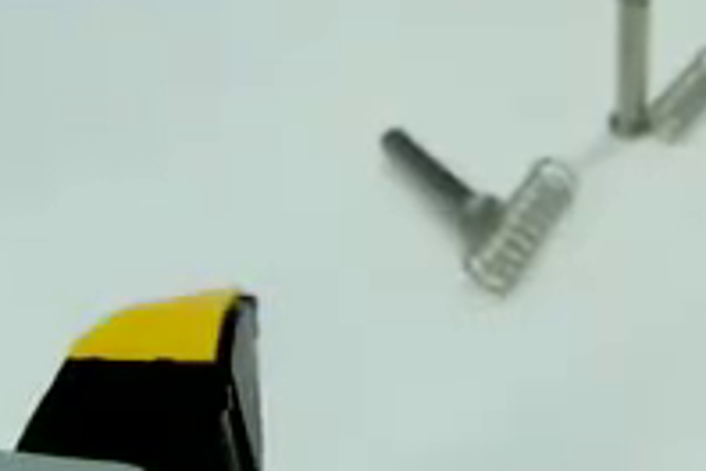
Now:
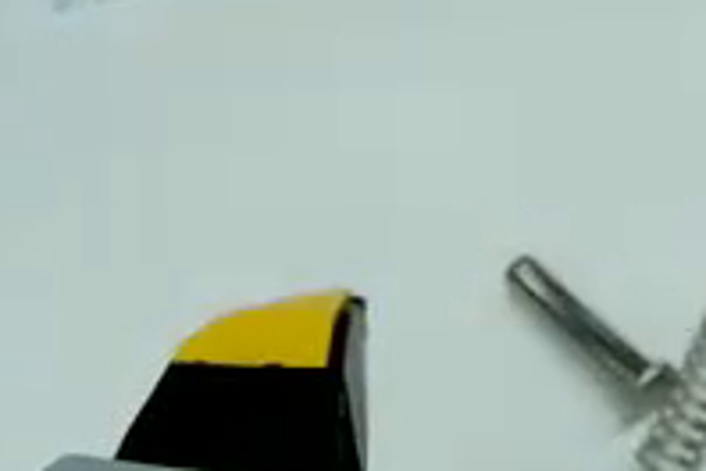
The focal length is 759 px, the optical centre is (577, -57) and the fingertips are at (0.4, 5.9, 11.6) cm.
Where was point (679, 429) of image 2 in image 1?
[505, 254]
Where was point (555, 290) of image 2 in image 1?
[415, 148]
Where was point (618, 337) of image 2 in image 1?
[457, 180]
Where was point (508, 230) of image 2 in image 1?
[387, 119]
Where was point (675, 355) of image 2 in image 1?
[502, 191]
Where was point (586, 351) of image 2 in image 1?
[438, 195]
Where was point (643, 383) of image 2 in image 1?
[472, 210]
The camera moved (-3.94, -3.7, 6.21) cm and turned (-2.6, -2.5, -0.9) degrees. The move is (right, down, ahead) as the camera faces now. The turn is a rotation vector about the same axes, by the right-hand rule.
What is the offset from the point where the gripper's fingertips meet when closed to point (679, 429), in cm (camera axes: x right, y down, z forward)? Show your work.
Match in image 1: (505, 254)
Lens distortion: too large to triangulate
Estimated depth: about 16.2 cm
Right of the camera: about 2.6 cm
Down from the camera: about 12.3 cm
From the fingertips = (right, down, depth) - fingertips = (2.6, 12.3, 16.2) - (0.4, 5.9, 11.6) = (2.2, 6.4, 4.6) cm
Would closing now pinch that exact spot? no
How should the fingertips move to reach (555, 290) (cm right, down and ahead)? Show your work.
Match in image 1: (415, 148)
Lens distortion: too large to triangulate
Estimated depth: about 19.2 cm
Right of the camera: about -0.6 cm
Down from the camera: about 9.5 cm
From the fingertips = (right, down, depth) - fingertips = (-0.6, 9.5, 19.2) - (0.4, 5.9, 11.6) = (-1.0, 3.6, 7.6) cm
Would closing now pinch that exact spot? no
